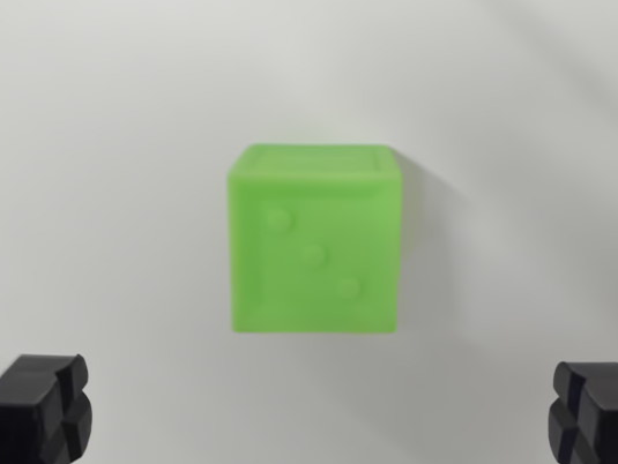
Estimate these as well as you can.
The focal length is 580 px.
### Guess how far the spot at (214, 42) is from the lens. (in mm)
207

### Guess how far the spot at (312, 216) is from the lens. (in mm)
167

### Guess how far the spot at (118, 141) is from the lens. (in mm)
219

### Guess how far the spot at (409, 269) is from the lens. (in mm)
230

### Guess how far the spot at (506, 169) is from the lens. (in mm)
217

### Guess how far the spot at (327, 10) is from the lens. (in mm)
203

